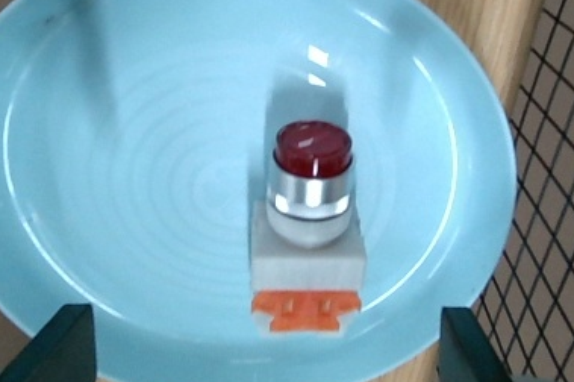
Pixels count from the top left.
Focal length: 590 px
is the plate at (x=118, y=172) left or right of the button at (x=308, y=209) in this picture?
=> left
do the fingertips overshoot the button at (x=308, y=209) when the gripper goes 40 millimetres forward?
=> yep
Gripper should approach the plate at (x=118, y=172). Up or down in the image?
=> up
Gripper should approach the button at (x=308, y=209). Up or down in the image?
=> up
